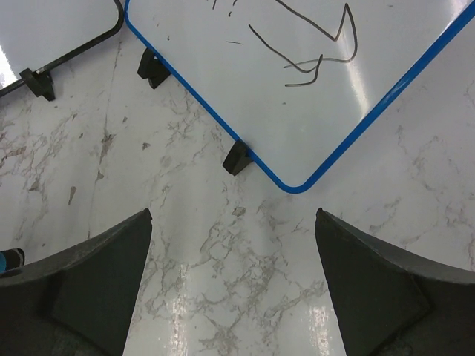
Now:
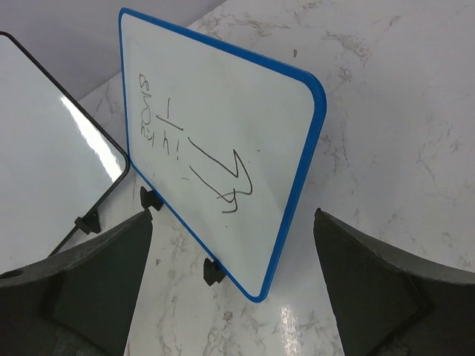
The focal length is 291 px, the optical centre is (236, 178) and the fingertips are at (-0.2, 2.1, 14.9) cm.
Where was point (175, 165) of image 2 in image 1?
[220, 24]
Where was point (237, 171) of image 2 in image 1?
[339, 32]
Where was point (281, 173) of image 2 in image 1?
[417, 35]
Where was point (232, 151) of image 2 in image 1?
[343, 6]
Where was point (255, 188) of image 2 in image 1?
[360, 54]
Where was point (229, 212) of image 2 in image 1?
[298, 85]
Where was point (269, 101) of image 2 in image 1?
out of view
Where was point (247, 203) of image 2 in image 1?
[337, 73]
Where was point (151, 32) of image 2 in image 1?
out of view
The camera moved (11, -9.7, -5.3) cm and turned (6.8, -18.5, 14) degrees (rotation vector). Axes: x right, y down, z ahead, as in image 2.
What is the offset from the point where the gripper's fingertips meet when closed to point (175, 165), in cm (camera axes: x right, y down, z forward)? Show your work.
Match in image 1: (220, 24)
Lens distortion: small
With the camera's turn undone = (220, 24) rotated by (-6.8, 18.5, -14) degrees = (281, 61)
Disparity in x = 281 − 175 = 106 px
Pixels from centre = 281 − 236 = 45 px
Depth = (focal length × move right − pixels from centre × move ahead) ÷ disparity = (291 × 11 − 45 × (-5.3)) ÷ 106 = (3201 − (-238.5)) ÷ 106 = 3439.5 ÷ 106 = 32.4 cm
Right of the camera = (x − centre x) × depth ÷ focal length = (175 − 236) × 32.4 ÷ 291 = -6.8 cm
Down from the camera = (y − centre y) × depth ÷ focal length = (165 − 178) × 32.4 ÷ 291 = -1.4 cm
Offset = (right, down, depth) − fingertips = (-6.8, -1.4, 32.4) − (-0.2, 2.1, 14.9) = (-6.6, -3.5, 17.5) cm
Between the fingers? no
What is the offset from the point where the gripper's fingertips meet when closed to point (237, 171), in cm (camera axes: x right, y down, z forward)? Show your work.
Match in image 1: (339, 32)
Lens distortion: small
With the camera's turn undone = (339, 32) rotated by (-6.8, 18.5, -14) degrees = (409, 19)
Disparity in x = 409 − 237 = 172 px
Pixels from centre = 409 − 236 = 173 px
Depth = (focal length × move right − pixels from centre × move ahead) ÷ disparity = (291 × 11 − 173 × (-5.3)) ÷ 172 = (3201 − (-916.9)) ÷ 172 = 4117.9 ÷ 172 = 23.9 cm
Right of the camera = (x − centre x) × depth ÷ focal length = (237 − 236) × 23.9 ÷ 291 = 0.1 cm
Down from the camera = (y − centre y) × depth ÷ focal length = (171 − 178) × 23.9 ÷ 291 = -0.6 cm
Offset = (right, down, depth) − fingertips = (0.1, -0.6, 23.9) − (-0.2, 2.1, 14.9) = (0.3, -2.7, 9.0) cm
Between the fingers? no
